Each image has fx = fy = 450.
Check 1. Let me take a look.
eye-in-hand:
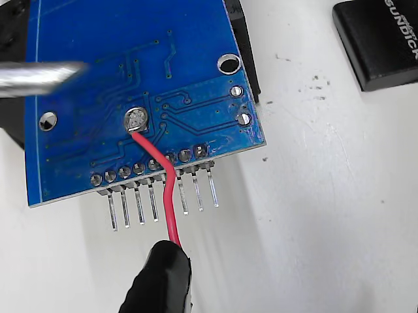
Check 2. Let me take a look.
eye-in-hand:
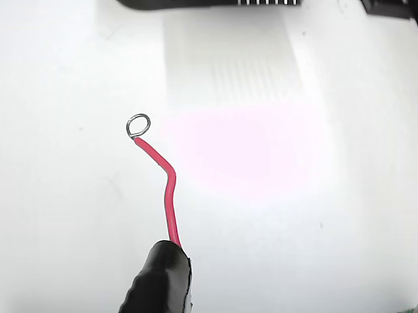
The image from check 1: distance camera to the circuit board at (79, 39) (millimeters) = 174
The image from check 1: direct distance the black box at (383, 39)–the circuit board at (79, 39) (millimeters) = 155
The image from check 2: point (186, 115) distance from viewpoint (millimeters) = 287
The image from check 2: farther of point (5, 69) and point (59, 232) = point (5, 69)
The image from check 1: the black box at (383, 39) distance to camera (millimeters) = 221
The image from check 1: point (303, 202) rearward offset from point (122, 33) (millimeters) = 40
